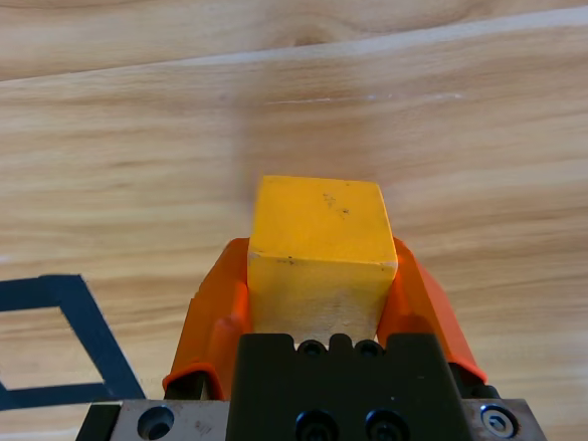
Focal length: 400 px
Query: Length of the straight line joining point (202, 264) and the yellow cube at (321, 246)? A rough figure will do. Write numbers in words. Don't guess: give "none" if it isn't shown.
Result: Three inches
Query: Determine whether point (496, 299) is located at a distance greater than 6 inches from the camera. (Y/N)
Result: Y
